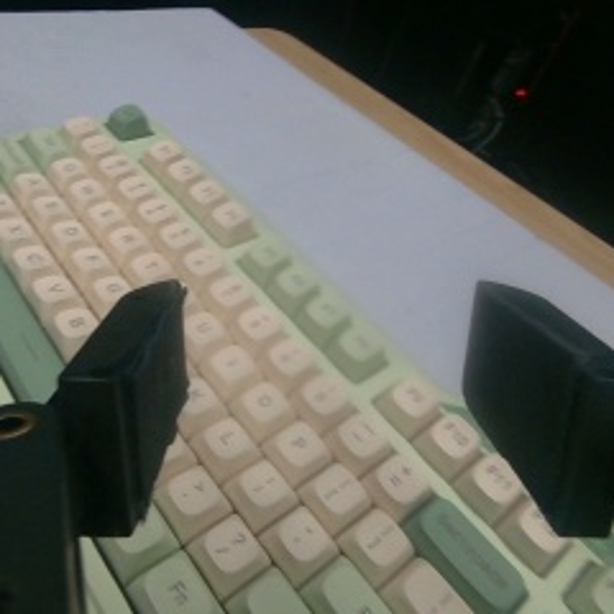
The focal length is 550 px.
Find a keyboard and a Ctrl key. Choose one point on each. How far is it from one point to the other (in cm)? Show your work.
Keyboard: pixel (341, 505), depth ≈ 16.7 cm
Ctrl key: pixel (170, 589), depth ≈ 14.2 cm
Difference in the image plane ≈ 4.9 cm
Depth difference = 16.7 - 14.2 = 2.5 cm
Distance = √(difference in the image plane² + depth difference²) = √(4.9² + 2.5²) = 5.5 cm
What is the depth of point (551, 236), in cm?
41.2
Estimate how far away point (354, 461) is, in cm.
17.9
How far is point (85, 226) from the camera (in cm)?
23.6
